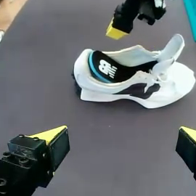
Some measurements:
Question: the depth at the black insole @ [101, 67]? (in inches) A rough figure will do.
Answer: Approx. 11 inches

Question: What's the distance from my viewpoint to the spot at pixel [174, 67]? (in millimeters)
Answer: Approx. 320 millimeters

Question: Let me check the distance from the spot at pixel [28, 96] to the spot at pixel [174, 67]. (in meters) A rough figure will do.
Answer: Approx. 0.36 meters

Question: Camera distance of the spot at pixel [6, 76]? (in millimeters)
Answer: Approx. 367 millimeters

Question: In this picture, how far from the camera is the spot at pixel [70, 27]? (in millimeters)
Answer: Approx. 420 millimeters

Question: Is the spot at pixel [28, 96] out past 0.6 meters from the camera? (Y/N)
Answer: N

